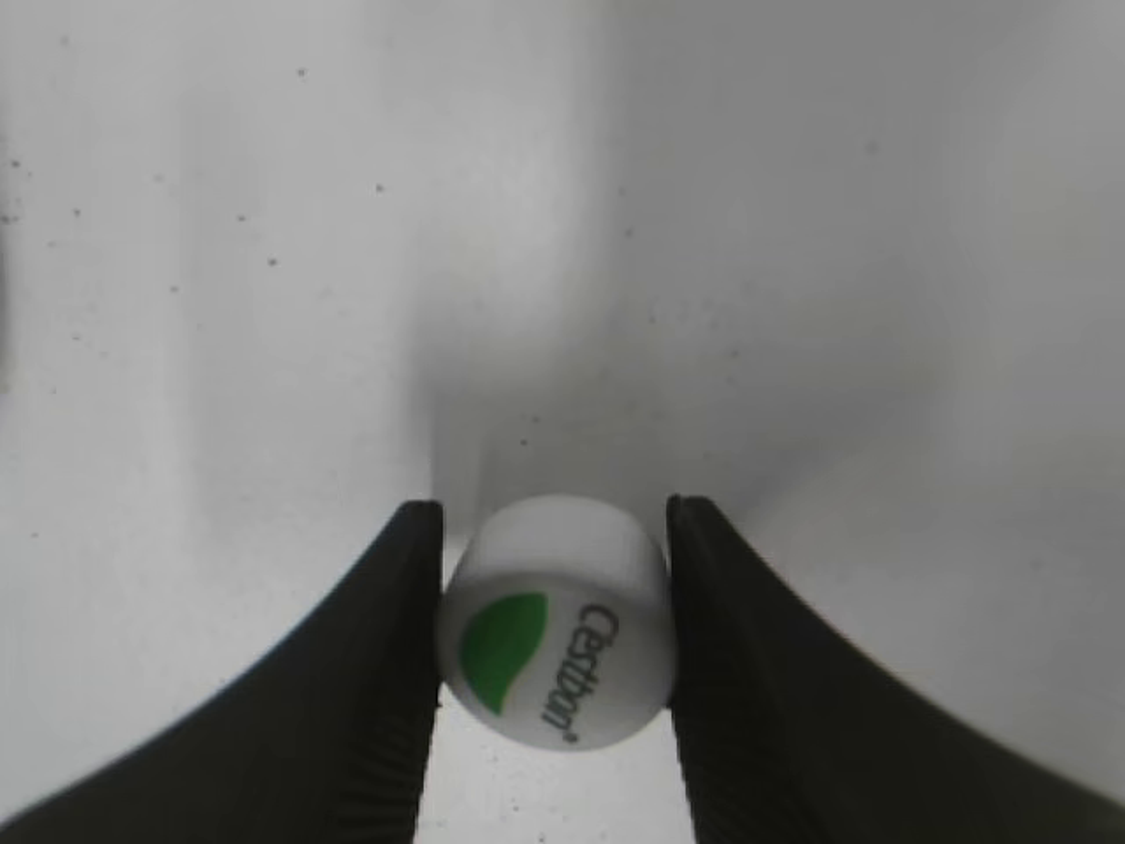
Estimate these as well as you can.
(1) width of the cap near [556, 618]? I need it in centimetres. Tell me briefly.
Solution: It measures about 2.8 centimetres.
